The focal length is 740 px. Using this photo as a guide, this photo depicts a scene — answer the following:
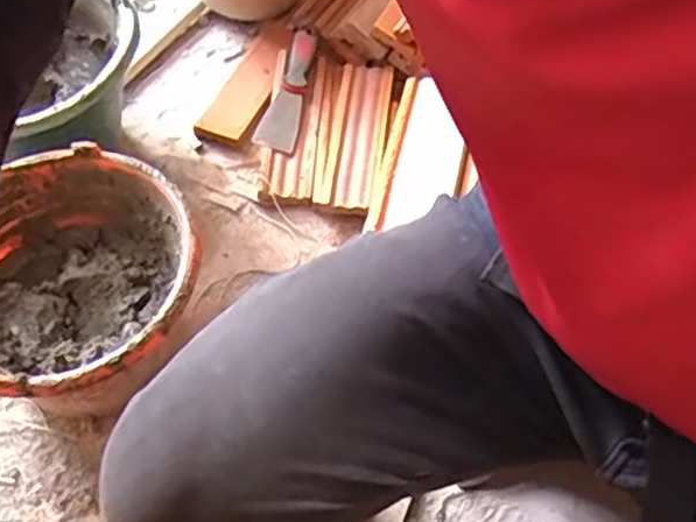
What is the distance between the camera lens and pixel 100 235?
72.1 centimetres

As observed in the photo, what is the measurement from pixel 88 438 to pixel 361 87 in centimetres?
51.3

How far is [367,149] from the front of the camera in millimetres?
861

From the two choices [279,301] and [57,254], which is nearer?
[279,301]

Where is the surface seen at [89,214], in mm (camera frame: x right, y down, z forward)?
(-253, -45, 720)

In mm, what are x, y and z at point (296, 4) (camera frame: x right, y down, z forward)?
(-70, -348, 1009)

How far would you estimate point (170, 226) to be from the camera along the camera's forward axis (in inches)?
25.90

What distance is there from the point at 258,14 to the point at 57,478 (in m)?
0.642

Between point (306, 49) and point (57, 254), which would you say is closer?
point (57, 254)

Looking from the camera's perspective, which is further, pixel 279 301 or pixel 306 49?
pixel 306 49

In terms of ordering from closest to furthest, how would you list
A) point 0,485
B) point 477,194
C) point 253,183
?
point 477,194
point 0,485
point 253,183

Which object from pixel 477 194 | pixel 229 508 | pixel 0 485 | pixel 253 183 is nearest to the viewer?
pixel 229 508

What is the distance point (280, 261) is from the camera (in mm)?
806

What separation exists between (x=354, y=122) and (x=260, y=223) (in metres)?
0.170

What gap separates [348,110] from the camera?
0.897 metres

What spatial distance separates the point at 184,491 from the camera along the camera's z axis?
0.421 metres

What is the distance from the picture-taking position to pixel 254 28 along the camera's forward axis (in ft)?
3.291

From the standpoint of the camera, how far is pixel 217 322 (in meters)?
0.484

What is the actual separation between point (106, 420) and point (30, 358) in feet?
0.305

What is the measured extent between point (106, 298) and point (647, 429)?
18.91 inches

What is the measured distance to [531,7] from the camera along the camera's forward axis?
0.779ft

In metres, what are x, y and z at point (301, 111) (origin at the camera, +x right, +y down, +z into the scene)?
(-0.056, -0.180, 0.892)

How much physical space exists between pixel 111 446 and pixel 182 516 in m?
0.062
